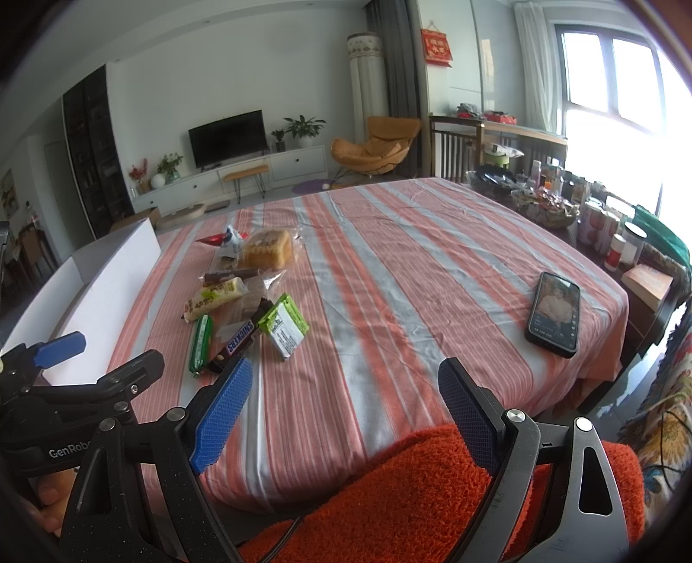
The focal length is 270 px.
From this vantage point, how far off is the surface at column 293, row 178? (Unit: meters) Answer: 2.686 m
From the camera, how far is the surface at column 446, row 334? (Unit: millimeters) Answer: 280 mm
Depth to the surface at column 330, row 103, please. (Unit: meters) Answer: 2.481 m
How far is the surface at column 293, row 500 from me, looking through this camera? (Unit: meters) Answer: 0.177 m
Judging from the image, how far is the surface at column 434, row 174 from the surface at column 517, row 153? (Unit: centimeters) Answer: 91.5 cm
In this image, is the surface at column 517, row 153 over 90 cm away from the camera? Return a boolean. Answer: true
